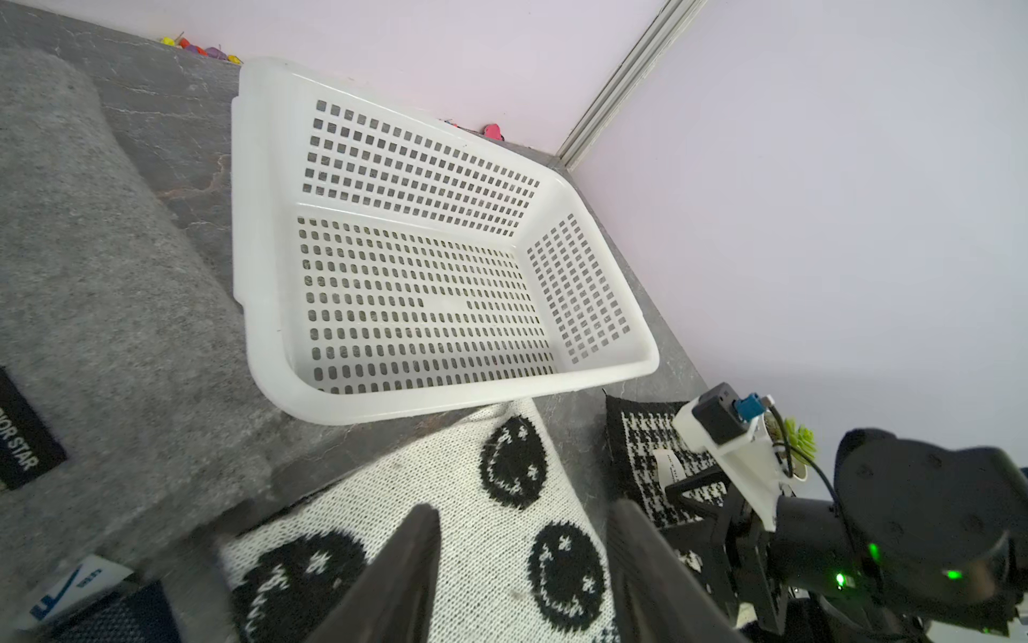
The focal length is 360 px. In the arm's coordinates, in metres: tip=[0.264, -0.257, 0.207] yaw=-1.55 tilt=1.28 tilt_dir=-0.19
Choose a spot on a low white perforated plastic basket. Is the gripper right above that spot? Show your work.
Low white perforated plastic basket: at (267, 267)
Going straight down, the gripper lands at: (331, 603)
Gap right in the image ≈ -0.096 m
Gap up in the image ≈ 0.113 m
Image right, in the arm's axes = (cos(yaw), sin(yaw)) = (cos(-1.55), sin(-1.55)) = (0.021, -1.000)
Image up, in the arm's axes = (-sin(yaw), cos(yaw)) = (1.000, 0.021)
Move = gap right × image right + gap up × image up = -0.096 × (0.021, -1.000) + 0.113 × (1.000, 0.021) = (0.111, 0.098) m
Target = tip + move = (0.264, -0.257) + (0.111, 0.098) = (0.375, -0.159) m
Distance to move = √(0.111² + 0.098²) = 0.148 m
Lined up (within 0.02 m)? 0.148 ≥ 0.02, so no
